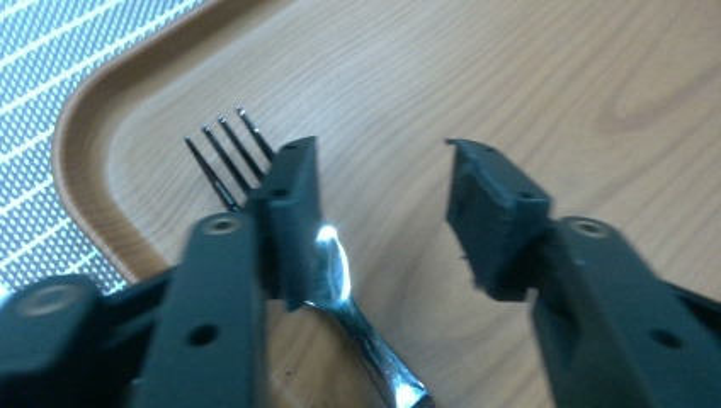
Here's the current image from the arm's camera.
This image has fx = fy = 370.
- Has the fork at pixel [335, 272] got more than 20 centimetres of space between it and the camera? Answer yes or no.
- no
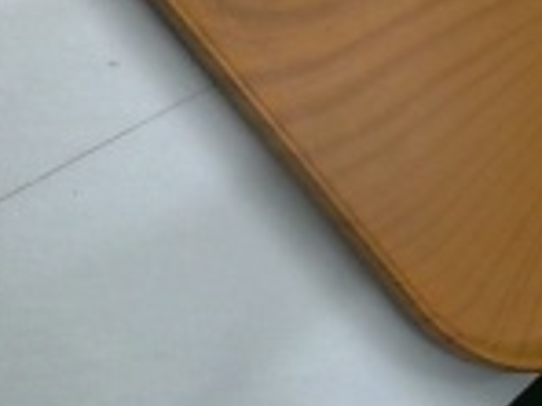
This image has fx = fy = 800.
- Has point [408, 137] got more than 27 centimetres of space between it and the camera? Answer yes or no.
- no
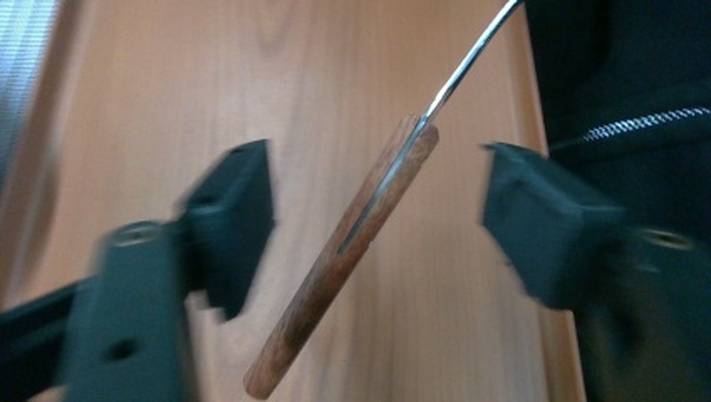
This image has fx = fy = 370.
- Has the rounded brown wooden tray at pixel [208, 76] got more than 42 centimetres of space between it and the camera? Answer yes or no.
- no
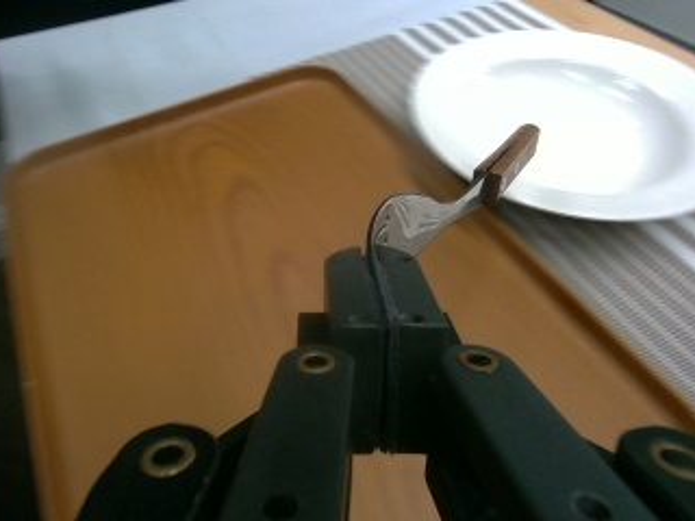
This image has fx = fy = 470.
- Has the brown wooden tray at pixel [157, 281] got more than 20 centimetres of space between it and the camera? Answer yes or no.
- yes
